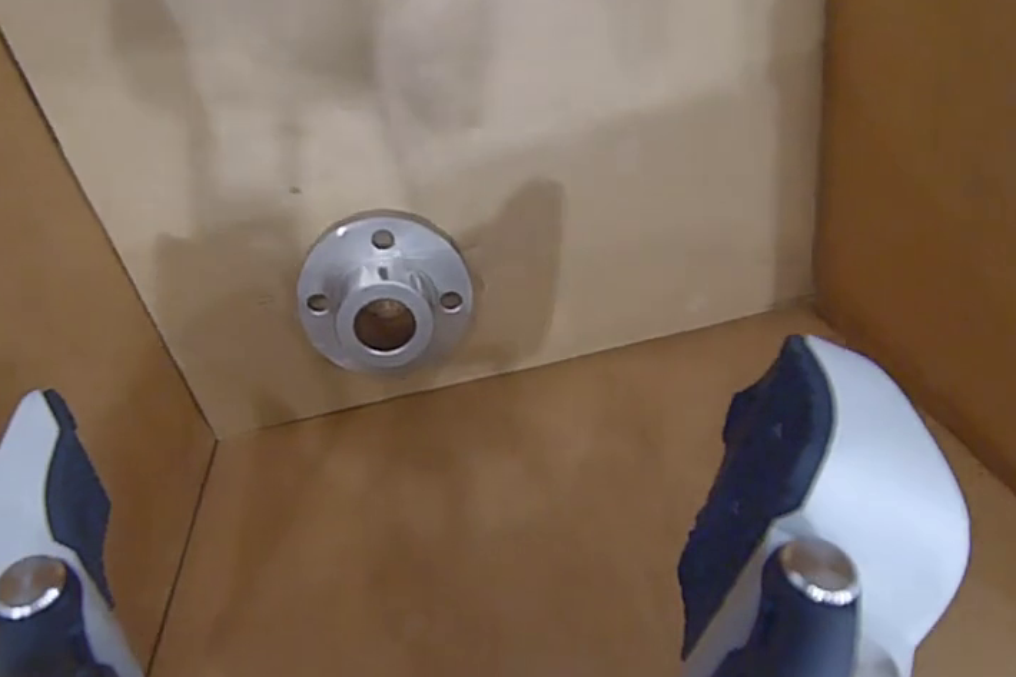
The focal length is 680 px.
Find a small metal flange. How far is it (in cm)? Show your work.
Pixel: (385, 289)
Edges: (295, 291), (475, 291)
Apparent span = 475 − 295 = 180 px
Actual span ≈ 5.6 cm
Depth = focal length × actual span ÷ apparent span = 680 × 5.6 ÷ 180 = 21.2 cm
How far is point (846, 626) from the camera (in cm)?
6.8
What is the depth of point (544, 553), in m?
0.176
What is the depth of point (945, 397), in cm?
17.2
